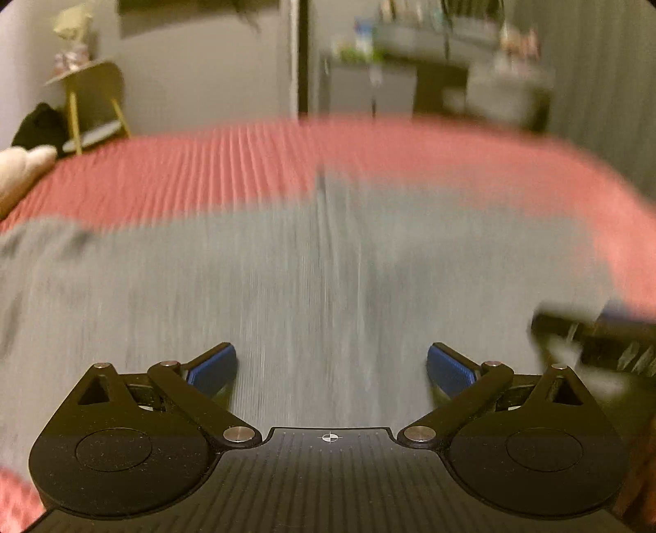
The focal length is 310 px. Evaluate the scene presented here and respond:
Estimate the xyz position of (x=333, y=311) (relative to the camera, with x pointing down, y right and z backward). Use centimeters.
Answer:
(2.0, 0.1, -17.8)

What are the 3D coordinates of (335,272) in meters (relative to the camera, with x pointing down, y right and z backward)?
(-0.002, 0.001, -0.193)

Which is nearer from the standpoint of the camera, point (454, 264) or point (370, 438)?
point (370, 438)

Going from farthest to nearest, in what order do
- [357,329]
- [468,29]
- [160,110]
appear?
[160,110]
[468,29]
[357,329]

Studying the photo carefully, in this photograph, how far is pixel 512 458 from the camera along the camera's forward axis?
0.048m

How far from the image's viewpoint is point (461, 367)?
0.105m

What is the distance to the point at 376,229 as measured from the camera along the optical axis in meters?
0.225

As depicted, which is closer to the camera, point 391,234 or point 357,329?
point 357,329

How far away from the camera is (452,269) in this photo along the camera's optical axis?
0.204 meters

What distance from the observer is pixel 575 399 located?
0.065 metres

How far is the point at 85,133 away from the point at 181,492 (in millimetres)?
2011

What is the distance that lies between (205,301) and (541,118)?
1.965 m

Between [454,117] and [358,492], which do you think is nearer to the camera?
[358,492]

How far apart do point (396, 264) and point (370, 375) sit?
8.0 centimetres

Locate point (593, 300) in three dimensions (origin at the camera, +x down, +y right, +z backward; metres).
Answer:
(0.020, 0.217, -0.189)

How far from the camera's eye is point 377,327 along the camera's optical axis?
173mm

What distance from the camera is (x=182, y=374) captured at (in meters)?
0.094

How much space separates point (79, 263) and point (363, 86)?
1421 mm

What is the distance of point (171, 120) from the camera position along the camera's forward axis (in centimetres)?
146.9

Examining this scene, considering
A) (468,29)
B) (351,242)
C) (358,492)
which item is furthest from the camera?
(468,29)

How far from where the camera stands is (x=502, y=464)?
4.7cm

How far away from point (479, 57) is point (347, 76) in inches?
29.08

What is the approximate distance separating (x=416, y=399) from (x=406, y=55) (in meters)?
1.592
